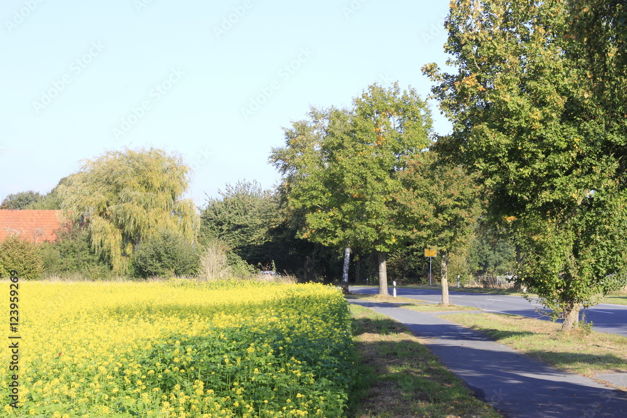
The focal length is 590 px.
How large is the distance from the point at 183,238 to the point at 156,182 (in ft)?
19.0

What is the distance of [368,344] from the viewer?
14.2 metres

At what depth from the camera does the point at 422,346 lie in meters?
14.2

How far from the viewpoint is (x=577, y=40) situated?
8.23 metres

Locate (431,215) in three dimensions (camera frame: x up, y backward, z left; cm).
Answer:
(-33, -2795, -558)

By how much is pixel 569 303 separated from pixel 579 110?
16.4 ft

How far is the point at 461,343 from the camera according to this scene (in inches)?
596

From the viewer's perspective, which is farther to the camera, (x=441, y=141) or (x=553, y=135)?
(x=441, y=141)

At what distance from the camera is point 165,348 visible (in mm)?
7484

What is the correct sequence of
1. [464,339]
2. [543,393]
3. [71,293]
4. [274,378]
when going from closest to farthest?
[274,378]
[543,393]
[464,339]
[71,293]

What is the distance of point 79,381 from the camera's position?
6.43 m

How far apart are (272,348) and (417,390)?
275cm

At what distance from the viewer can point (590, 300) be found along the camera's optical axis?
15.2 meters

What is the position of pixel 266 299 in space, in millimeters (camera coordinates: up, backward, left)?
(-2361, -15477, 1238)

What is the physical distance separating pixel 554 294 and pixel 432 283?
44.7 m

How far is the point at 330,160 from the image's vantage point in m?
40.9

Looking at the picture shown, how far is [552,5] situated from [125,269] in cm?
3110

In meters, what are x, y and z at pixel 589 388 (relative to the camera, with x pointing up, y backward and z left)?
(-2.86, -9.41, -4.38)

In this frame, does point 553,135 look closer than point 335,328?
No

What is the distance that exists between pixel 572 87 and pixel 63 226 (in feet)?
128

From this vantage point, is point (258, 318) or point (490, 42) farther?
point (490, 42)

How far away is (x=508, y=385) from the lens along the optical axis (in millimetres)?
9727

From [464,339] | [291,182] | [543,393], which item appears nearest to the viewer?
[543,393]
